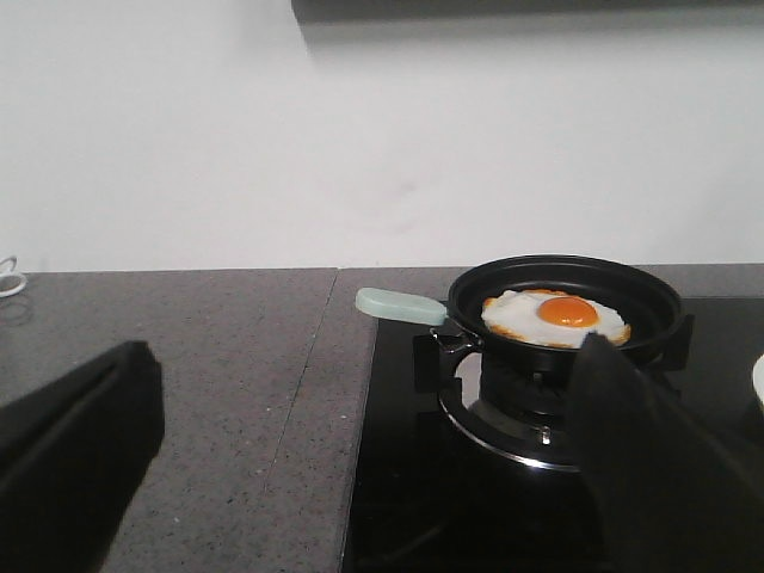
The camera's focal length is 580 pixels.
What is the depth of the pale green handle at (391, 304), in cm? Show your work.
Real span ~ 6.4 cm
Edges: (355, 299), (446, 314)
Span in pixels = sqrt((446 - 355)**2 + (314 - 299)**2) = 92 px
Depth = focal length * real span / span in pixels = 580 * 6.4 / 92 = 40.3 cm
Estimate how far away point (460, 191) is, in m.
0.695
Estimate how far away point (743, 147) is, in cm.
65.2
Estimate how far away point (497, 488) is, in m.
0.380
